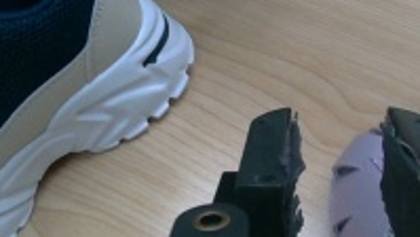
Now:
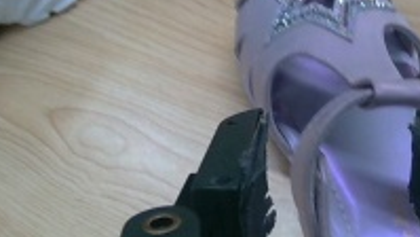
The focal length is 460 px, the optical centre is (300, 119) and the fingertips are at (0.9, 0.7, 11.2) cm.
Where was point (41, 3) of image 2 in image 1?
[112, 131]
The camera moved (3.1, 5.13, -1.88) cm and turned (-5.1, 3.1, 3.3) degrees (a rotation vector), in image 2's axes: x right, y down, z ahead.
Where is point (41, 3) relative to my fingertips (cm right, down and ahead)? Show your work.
Match in image 1: (112, 131)
Lens distortion: small
Corrected for the turn = (112, 131) rotated by (5.1, -3.1, -3.3) degrees = (82, 102)
Disparity in y = 102 - 3 = 99 px
Pixels from centre = 102 - 119 = -17 px
Depth = (focal length * move down - pixels from centre * move ahead) / disparity = (460 * 5.13 - (-17) * (-1.88)) / 99 = (2359.8 - 31.96) / 99 = 2327.84 / 99 = 23.5 cm
Right of the camera ~ -13.4 cm
Down from the camera ~ -6.0 cm
Offset = (right, down, depth) - fingertips = (-13.4, -6.0, 23.5) - (0.9, 0.7, 11.2) = (-14.3, -6.7, 12.3) cm
Would closing now pinch that exact spot? no
